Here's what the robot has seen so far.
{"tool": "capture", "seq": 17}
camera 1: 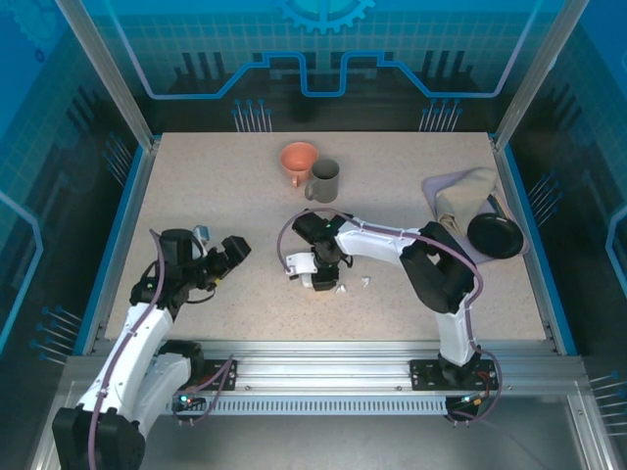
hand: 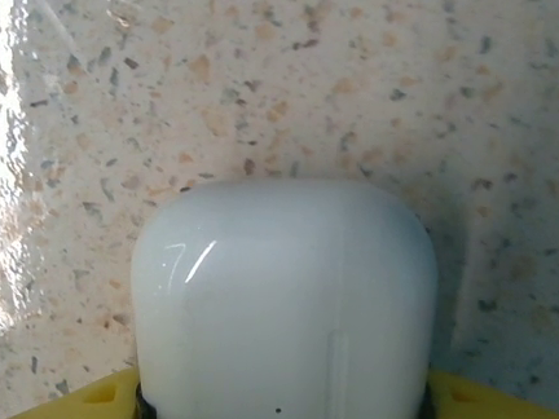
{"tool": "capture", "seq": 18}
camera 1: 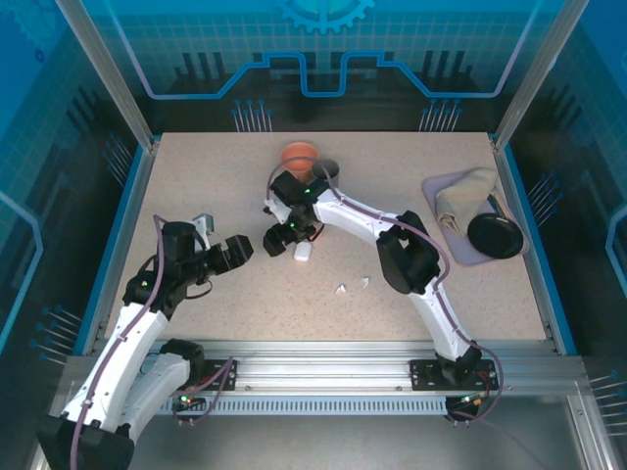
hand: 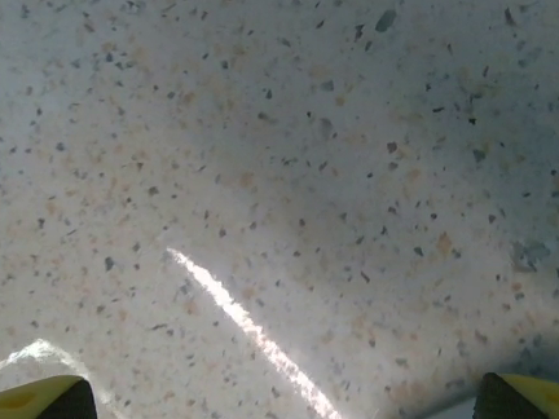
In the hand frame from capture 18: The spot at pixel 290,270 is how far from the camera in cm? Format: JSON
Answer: {"answer_cm": 13.6}
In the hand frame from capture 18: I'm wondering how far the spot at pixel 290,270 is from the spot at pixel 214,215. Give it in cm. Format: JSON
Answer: {"answer_cm": 2.6}
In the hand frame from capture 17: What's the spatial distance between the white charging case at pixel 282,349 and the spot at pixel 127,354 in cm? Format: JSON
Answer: {"answer_cm": 4.5}
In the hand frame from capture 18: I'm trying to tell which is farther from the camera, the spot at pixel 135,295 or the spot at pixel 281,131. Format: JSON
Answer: {"answer": "spot at pixel 135,295"}
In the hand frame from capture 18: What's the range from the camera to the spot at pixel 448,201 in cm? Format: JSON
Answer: {"answer_cm": 12.0}
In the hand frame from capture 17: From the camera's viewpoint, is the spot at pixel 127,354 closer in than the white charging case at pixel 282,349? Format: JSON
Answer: {"answer": false}
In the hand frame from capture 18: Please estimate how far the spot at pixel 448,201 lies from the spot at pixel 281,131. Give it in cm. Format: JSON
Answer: {"answer_cm": 4.5}
